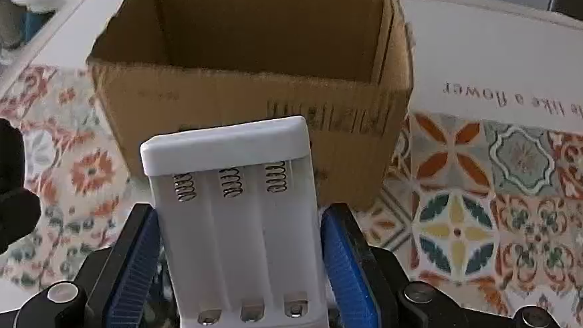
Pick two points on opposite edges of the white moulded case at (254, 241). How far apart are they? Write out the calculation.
Actual size ≈ 4.6 cm
Opposite edges: (166, 254), (319, 233)
Apparent size = √((319 - 166)² + (254 - 233)²) = 154 px
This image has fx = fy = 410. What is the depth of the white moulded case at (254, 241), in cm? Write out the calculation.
Distance from the camera = focal length · actual size / apparent size = 410 · 4.6 / 154 = 12.2 cm
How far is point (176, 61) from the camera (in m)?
0.453
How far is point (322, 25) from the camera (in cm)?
38.3
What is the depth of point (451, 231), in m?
0.329
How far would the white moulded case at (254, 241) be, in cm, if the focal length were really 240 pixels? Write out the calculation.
Distance from the camera = focal length · actual size / apparent size = 240 · 4.6 / 154 = 7.2 cm
